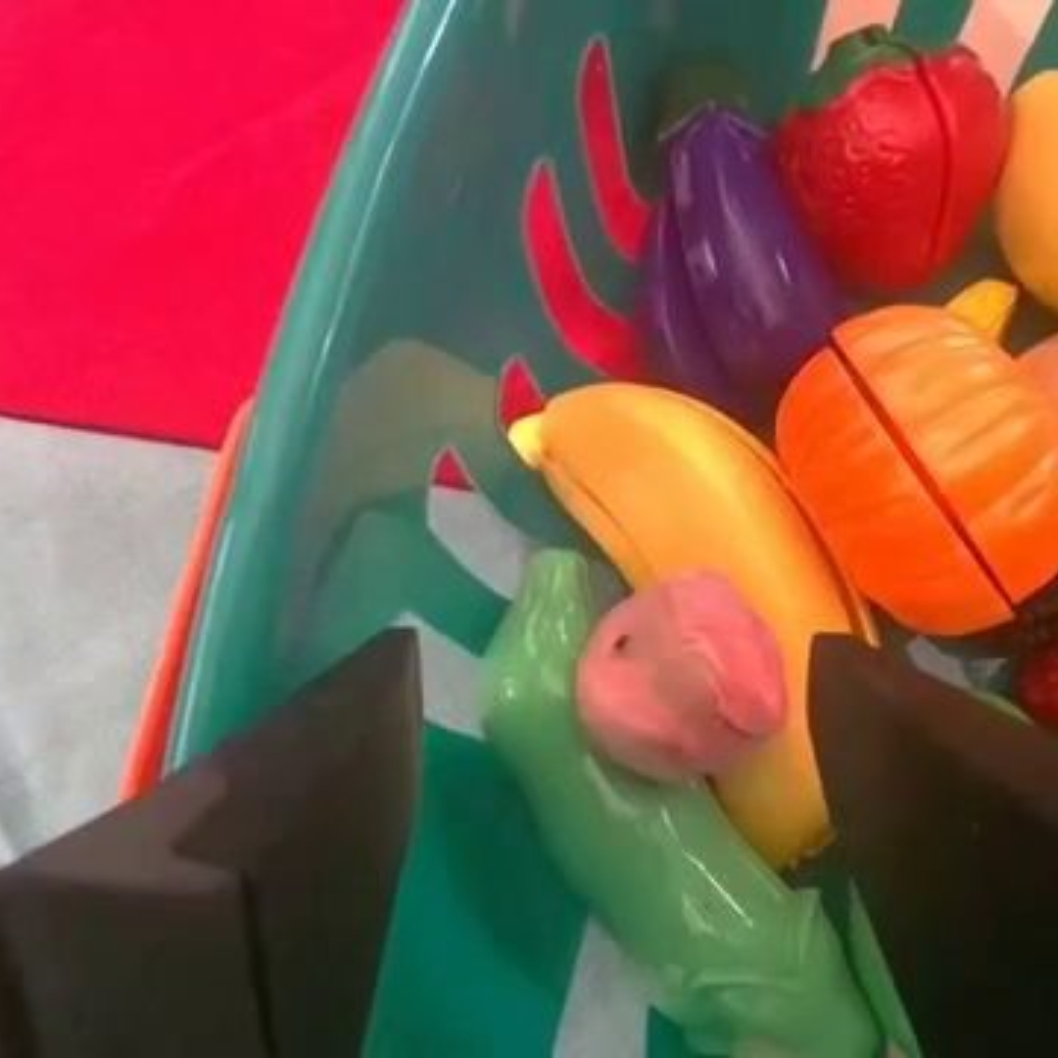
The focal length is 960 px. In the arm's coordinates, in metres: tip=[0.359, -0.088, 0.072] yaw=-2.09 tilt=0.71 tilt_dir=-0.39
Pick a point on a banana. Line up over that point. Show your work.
Banana: pixel (662, 474)
Where the gripper would land: (634, 726)
Offset right in the image ≈ 0.006 m
Offset up in the image ≈ 0.044 m
Image right, in the arm's axes = (cos(yaw), sin(yaw)) = (cos(-2.09), sin(-2.09)) = (-0.496, -0.868)
Image up, in the arm's axes = (-sin(yaw), cos(yaw)) = (0.868, -0.496)
Move = offset right × image right + offset up × image up = 0.006 × (-0.496, -0.868) + 0.044 × (0.868, -0.496) = (0.035, -0.027) m
Target = tip + move = (0.359, -0.088) + (0.035, -0.027) = (0.394, -0.115) m
Distance to move = √(0.035² + (-0.027)²) = 0.044 m
Already lined up (within 0.02 m)? 0.044 ≥ 0.02, so no
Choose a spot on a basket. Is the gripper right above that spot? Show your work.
Basket: pixel (433, 304)
Where the gripper would land: (634, 726)
Offset right in the image ≈ -0.024 m
Offset up in the image ≈ 0.053 m
Image right, in the arm's axes = (cos(yaw), sin(yaw)) = (cos(-2.09), sin(-2.09)) = (-0.496, -0.868)
Image up, in the arm's axes = (-sin(yaw), cos(yaw)) = (0.868, -0.496)
Move = offset right × image right + offset up × image up = -0.024 × (-0.496, -0.868) + 0.053 × (0.868, -0.496) = (0.058, -0.005) m
Target = tip + move = (0.359, -0.088) + (0.058, -0.005) = (0.417, -0.093) m
Distance to move = √(0.058² + (-0.005)²) = 0.058 m
Lined up (within 0.02 m)? 0.058 ≥ 0.02, so no
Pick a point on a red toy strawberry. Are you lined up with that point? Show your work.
Red toy strawberry: pixel (897, 127)
Where the gripper would land: (634, 726)
Offset right in the image ≈ 0.052 m
Offset up in the image ≈ 0.107 m
Image right, in the arm's axes = (cos(yaw), sin(yaw)) = (cos(-2.09), sin(-2.09)) = (-0.496, -0.868)
Image up, in the arm's axes = (-sin(yaw), cos(yaw)) = (0.868, -0.496)
Move = offset right × image right + offset up × image up = 0.052 × (-0.496, -0.868) + 0.107 × (0.868, -0.496) = (0.067, -0.098) m
Target = tip + move = (0.359, -0.088) + (0.067, -0.098) = (0.426, -0.186) m
Distance to move = √(0.067² + (-0.098)²) = 0.119 m
Lined up (within 0.02 m)? 0.119 ≥ 0.02, so no
